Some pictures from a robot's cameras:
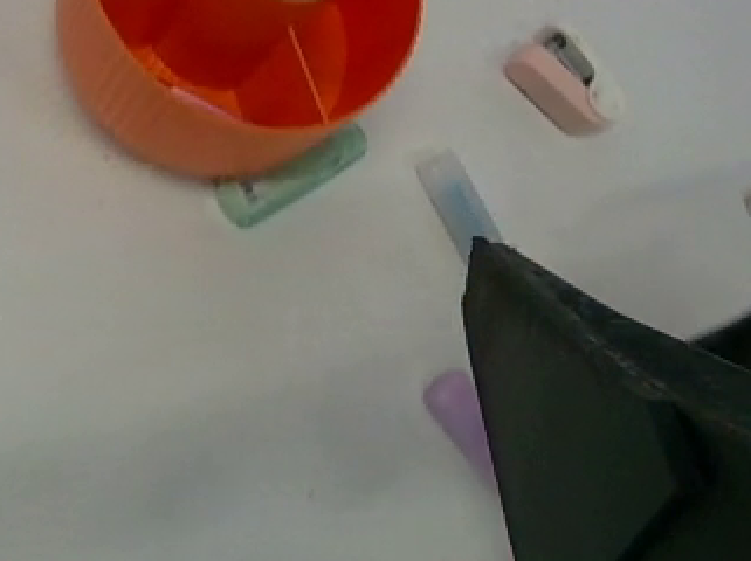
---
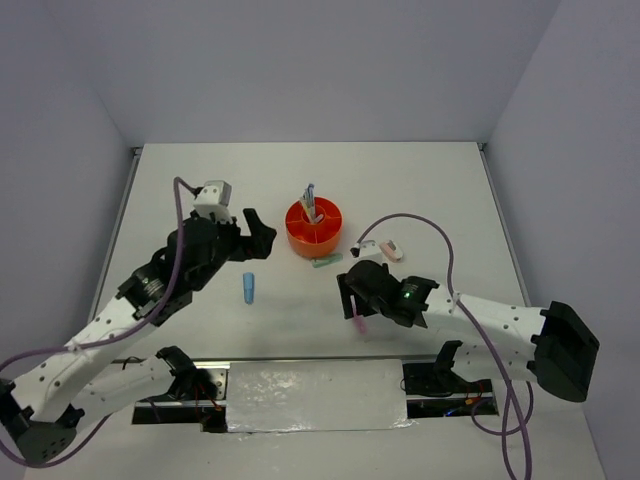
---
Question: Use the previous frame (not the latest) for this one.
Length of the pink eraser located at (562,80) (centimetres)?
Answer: 6.7 cm

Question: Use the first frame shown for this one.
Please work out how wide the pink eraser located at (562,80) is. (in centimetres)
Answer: 4.2 cm

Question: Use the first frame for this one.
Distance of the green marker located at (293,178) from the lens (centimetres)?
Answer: 44.1 cm

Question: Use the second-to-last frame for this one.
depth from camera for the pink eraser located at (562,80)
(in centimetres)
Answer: 50.7 cm

